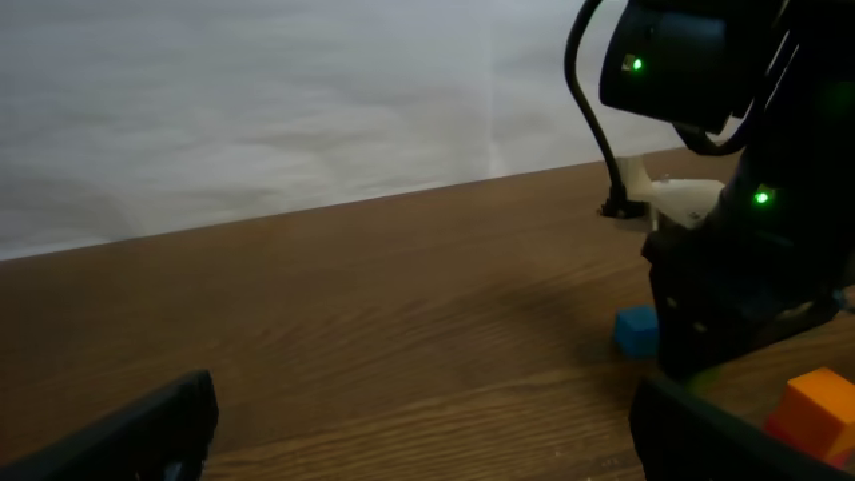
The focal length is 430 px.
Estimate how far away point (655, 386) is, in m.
0.09
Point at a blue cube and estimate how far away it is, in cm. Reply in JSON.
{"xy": [636, 332], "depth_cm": 32.5}
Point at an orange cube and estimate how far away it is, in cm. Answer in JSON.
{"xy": [816, 409], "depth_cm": 22.2}
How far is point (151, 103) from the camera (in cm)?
52.9
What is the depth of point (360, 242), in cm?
53.3
